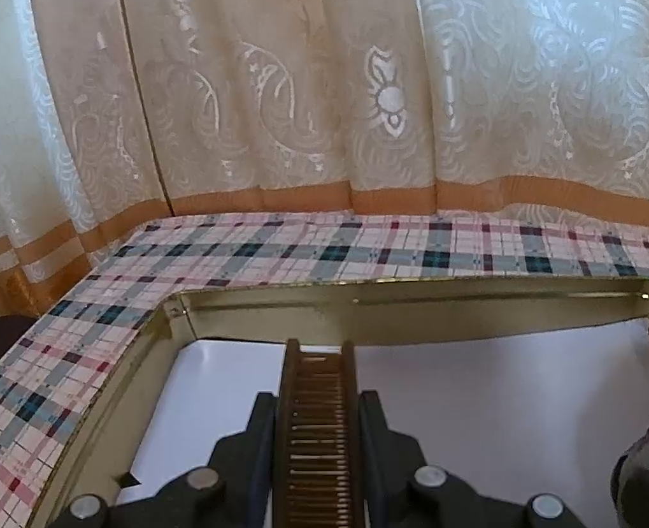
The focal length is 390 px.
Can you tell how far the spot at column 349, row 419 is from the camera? Approx. 10.3cm.
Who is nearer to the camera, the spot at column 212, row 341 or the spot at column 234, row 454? The spot at column 234, row 454.
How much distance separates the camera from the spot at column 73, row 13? Approx. 30.4cm.
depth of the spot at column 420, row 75 Approx. 29.7cm.
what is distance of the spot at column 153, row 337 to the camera Approx. 19.3cm.
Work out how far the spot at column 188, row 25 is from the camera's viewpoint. Approx. 32.0cm.
